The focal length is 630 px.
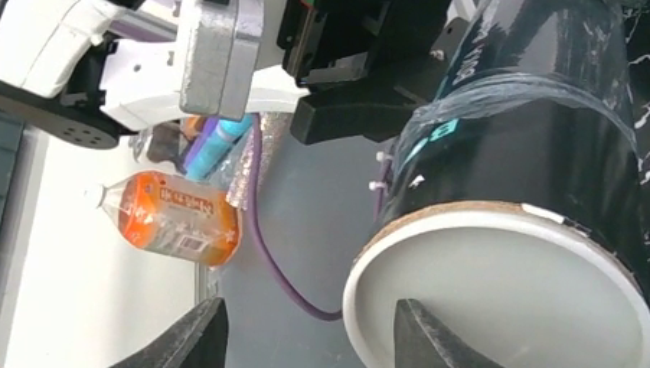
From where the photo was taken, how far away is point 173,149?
1089 millimetres

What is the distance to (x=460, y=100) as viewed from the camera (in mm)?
177

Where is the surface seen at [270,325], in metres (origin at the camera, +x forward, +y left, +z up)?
(0.703, 0.063, -0.162)

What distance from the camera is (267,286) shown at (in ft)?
2.428

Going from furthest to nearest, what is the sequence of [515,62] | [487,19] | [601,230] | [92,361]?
[92,361] → [487,19] → [515,62] → [601,230]

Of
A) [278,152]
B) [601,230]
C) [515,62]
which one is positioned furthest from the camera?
[278,152]

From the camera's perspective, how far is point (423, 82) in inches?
11.38

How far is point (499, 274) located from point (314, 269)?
20.87 inches

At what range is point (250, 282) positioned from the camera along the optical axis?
0.778 meters

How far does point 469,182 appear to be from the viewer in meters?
0.138

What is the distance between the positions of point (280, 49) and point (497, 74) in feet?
0.367

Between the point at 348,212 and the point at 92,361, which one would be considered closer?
the point at 348,212

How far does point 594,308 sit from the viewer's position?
0.420 feet

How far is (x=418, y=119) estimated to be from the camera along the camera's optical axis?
183 millimetres

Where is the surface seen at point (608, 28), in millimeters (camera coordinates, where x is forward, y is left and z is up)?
(235, -105, 57)

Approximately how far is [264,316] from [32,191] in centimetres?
203.9

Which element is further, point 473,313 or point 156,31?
point 156,31

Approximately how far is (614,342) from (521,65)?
8.9 cm

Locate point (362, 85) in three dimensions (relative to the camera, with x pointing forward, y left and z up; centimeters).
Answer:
(28.1, -1.7, 4.3)

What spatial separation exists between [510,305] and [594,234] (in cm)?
2.3

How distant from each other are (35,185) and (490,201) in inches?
103.11

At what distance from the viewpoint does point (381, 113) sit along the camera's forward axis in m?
0.282

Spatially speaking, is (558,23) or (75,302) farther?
(75,302)
